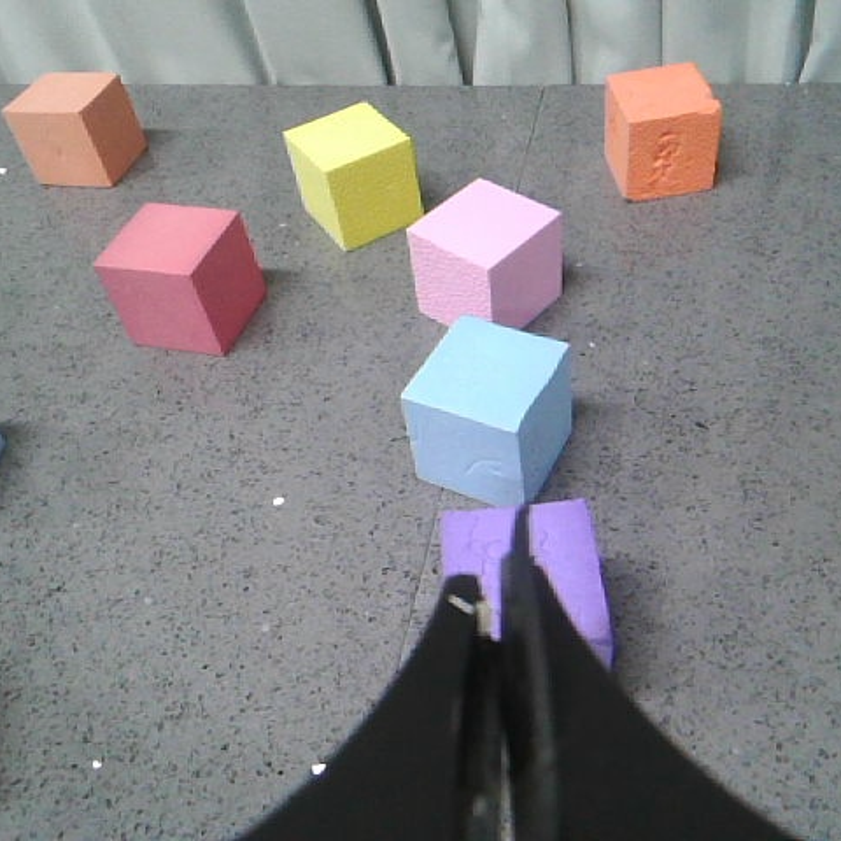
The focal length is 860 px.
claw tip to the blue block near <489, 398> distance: 0.264 m
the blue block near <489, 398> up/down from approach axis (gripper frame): down 0.061 m
